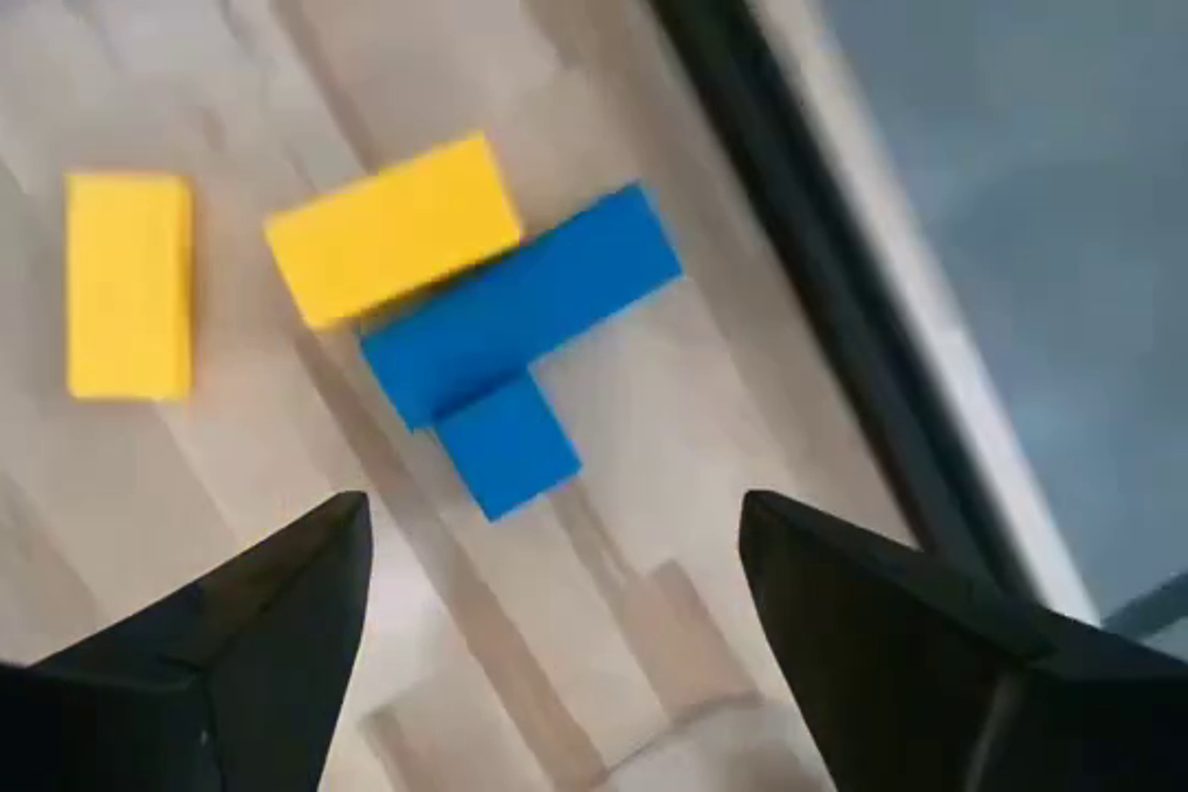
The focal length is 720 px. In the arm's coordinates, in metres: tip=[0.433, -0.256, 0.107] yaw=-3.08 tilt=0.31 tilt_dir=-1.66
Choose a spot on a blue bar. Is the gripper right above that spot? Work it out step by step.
Blue bar: pixel (526, 298)
Going straight down, the gripper lands at: (524, 451)
Offset right in the image ~ 0.002 m
Offset up in the image ~ 0.041 m
Image right, in the arm's axes = (cos(yaw), sin(yaw)) = (cos(-3.08), sin(-3.08)) = (-0.998, -0.062)
Image up, in the arm's axes = (-sin(yaw), cos(yaw)) = (0.062, -0.998)
Move = offset right * image right + offset up * image up = 0.002 * (-0.998, -0.062) + 0.041 * (0.062, -0.998) = (0.001, -0.041) m
Goal = tip + move = (0.433, -0.256) + (0.001, -0.041) = (0.434, -0.297) m
Length of the move = sqrt(0.001**2 + (-0.041)**2) = 0.041 m
Lined up (within 0.02 m)? 0.041 >= 0.02, so no
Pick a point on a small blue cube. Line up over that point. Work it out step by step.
Small blue cube: pixel (504, 447)
Going straight down, the gripper lands at: (524, 451)
Offset right in the image ~ -0.005 m
Offset up in the image ~ 0.001 m
Image right, in the arm's axes = (cos(yaw), sin(yaw)) = (cos(-3.08), sin(-3.08)) = (-0.998, -0.062)
Image up, in the arm's axes = (-sin(yaw), cos(yaw)) = (0.062, -0.998)
Move = offset right * image right + offset up * image up = -0.005 * (-0.998, -0.062) + 0.001 * (0.062, -0.998) = (0.005, -0.001) m
Goal = tip + move = (0.433, -0.256) + (0.005, -0.001) = (0.438, -0.257) m
Length of the move = sqrt(0.005**2 + (-0.001)**2) = 0.005 m
Lined up to begin with (within 0.02 m)? 0.005 < 0.02, so yes
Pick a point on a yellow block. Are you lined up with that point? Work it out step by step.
Yellow block: pixel (392, 227)
Going straight down, the gripper lands at: (524, 451)
Offset right in the image ~ -0.033 m
Offset up in the image ~ 0.058 m
Image right, in the arm's axes = (cos(yaw), sin(yaw)) = (cos(-3.08), sin(-3.08)) = (-0.998, -0.062)
Image up, in the arm's axes = (-sin(yaw), cos(yaw)) = (0.062, -0.998)
Move = offset right * image right + offset up * image up = -0.033 * (-0.998, -0.062) + 0.058 * (0.062, -0.998) = (0.037, -0.056) m
Goal = tip + move = (0.433, -0.256) + (0.037, -0.056) = (0.470, -0.312) m
Length of the move = sqrt(0.037**2 + (-0.056)**2) = 0.067 m
Lined up (within 0.02 m)? 0.067 >= 0.02, so no
